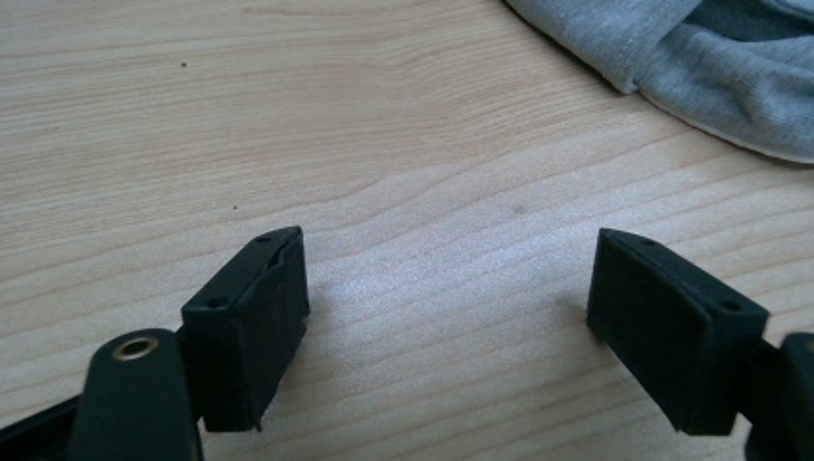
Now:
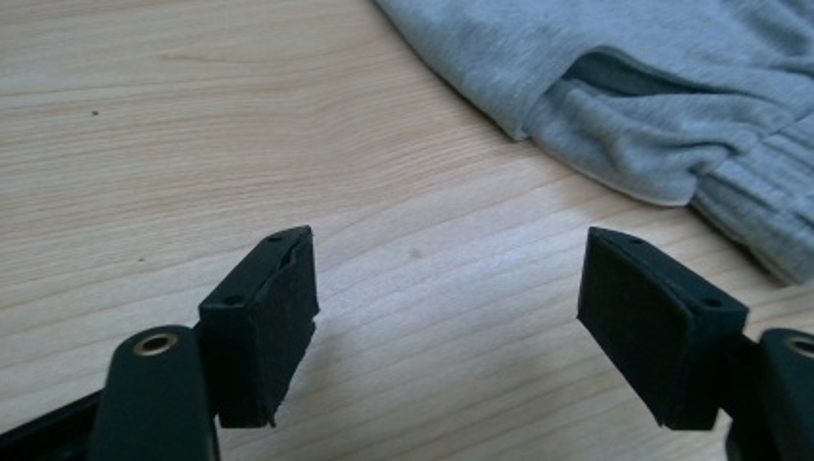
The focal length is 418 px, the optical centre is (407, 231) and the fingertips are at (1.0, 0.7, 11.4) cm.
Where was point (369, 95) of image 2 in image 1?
[459, 46]
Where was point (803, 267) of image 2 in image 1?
out of view
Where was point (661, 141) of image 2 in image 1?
[812, 86]
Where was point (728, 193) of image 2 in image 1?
out of view
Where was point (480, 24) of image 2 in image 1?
out of view
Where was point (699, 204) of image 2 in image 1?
out of view
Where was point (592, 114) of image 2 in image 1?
[723, 58]
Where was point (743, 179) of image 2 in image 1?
out of view
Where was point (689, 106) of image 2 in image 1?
out of view
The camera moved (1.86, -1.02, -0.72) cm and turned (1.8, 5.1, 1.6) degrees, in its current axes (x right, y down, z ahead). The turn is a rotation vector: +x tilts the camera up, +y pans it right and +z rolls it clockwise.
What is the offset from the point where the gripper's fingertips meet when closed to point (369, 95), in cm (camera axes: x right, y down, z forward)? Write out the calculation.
Same point in image 1: (459, 46)
Lens distortion: small
Without the rotation = (459, 46) rotated by (-1.8, -5.1, -1.6) degrees = (416, 62)
Disparity in x = 416 - 369 = 47 px
Pixels from centre = 416 - 407 = 9 px
Depth = (focal length · move right - pixels from centre · move ahead) / disparity = (418 · 1.86 - 9 · (-0.72)) / 47 = (777.48 - (-6.48)) / 47 = 783.96 / 47 = 16.7 cm
Right of the camera = (x - centre x) · depth / focal length = (369 - 407) · 16.7 / 418 = -1.5 cm
Down from the camera = (y - centre y) · depth / focal length = (95 - 231) · 16.7 / 418 = -5.4 cm
Offset = (right, down, depth) - fingertips = (-1.5, -5.4, 16.7) - (1.0, 0.7, 11.4) = (-2.5, -6.1, 5.3) cm
Is that point where the fingertips would close? no
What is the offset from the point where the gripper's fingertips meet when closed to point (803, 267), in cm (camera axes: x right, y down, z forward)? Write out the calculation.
Same point in image 1: out of view, so can't triangulate
Depth ≈ 12.2 cm
Right of the camera ≈ 11.7 cm
Down from the camera ≈ 1.1 cm
Offset = (right, down, depth) - fingertips = (11.7, 1.1, 12.2) - (1.0, 0.7, 11.4) = (10.7, 0.4, 0.8) cm
Is that point where the fingertips would close? no
